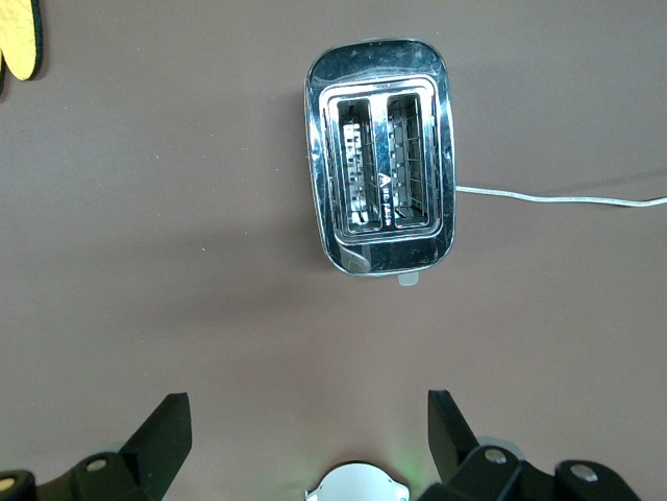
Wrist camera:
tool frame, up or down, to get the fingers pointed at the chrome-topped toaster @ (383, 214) It's up.
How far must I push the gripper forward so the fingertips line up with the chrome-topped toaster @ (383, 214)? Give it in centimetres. 28.8 centimetres forward.
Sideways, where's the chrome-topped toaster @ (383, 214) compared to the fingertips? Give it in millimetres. About 65 millimetres to the right, I think.
